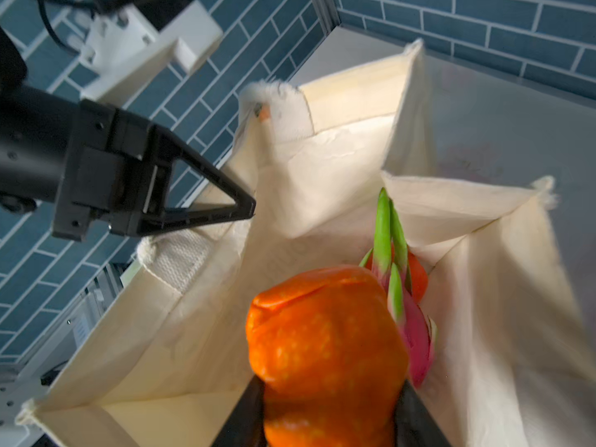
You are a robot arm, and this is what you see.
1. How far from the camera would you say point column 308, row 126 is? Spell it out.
Twenty centimetres.
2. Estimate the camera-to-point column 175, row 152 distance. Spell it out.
Seventeen centimetres.
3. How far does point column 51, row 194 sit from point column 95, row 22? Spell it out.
Nine centimetres.
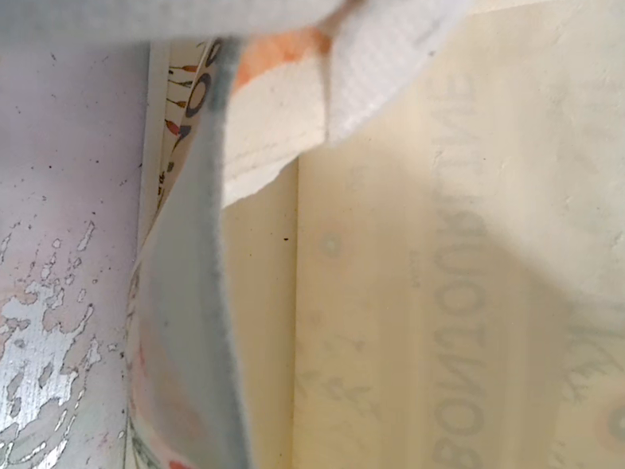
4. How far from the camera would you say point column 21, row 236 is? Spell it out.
Twenty-eight centimetres.
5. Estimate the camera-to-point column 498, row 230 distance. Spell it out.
Twenty-six centimetres.
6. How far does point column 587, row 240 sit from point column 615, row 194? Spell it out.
Two centimetres.
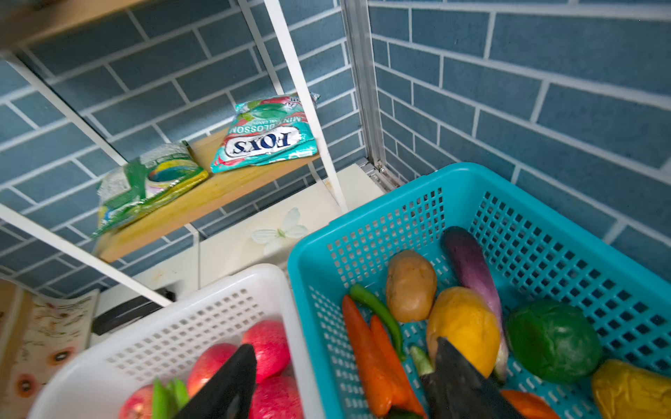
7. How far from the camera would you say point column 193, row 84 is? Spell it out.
Thirty-seven centimetres.
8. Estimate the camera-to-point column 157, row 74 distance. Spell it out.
Thirty-five centimetres.
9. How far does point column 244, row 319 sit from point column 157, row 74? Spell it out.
Thirty-six centimetres.
